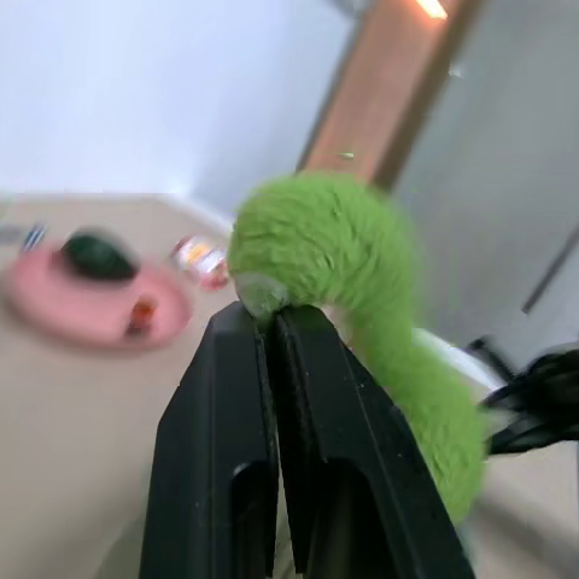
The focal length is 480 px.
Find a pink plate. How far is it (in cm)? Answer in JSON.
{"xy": [53, 308], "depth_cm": 45.6}
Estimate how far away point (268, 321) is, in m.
0.091
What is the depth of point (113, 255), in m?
0.520
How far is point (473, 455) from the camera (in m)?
0.111
